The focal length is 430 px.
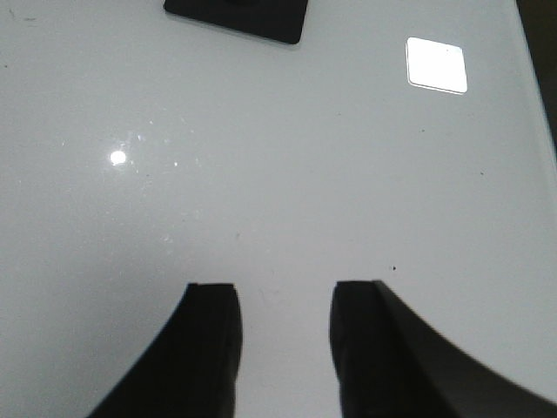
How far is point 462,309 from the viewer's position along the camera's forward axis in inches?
15.58

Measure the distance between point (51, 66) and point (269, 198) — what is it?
10.32 inches

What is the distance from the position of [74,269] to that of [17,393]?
9.6 centimetres

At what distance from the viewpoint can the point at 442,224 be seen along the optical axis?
1.423ft

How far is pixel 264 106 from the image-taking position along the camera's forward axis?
0.465 m

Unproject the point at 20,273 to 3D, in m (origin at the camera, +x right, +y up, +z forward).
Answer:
(-0.206, -0.060, 0.349)

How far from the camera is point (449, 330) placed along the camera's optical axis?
385 millimetres

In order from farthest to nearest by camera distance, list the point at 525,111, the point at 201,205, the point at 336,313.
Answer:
the point at 525,111, the point at 201,205, the point at 336,313

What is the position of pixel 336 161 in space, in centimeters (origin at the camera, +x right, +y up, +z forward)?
(6.3, 3.9, 44.8)

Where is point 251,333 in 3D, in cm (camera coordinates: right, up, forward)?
(-2.0, -11.1, 35.6)

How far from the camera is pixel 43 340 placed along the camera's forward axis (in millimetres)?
329

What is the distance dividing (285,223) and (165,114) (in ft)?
0.549

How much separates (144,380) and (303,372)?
0.297 meters

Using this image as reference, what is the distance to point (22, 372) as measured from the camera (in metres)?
0.318

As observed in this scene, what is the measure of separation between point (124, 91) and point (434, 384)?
0.438 meters

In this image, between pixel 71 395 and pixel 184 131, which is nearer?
pixel 71 395

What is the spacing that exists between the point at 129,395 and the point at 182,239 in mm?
316

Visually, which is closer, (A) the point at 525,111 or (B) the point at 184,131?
(B) the point at 184,131

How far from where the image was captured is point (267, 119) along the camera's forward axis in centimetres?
45.8

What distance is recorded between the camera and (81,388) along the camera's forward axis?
0.319 metres

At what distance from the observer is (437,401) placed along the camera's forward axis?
68mm

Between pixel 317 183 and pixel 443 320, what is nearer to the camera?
pixel 443 320

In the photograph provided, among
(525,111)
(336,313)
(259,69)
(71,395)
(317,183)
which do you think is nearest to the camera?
(336,313)
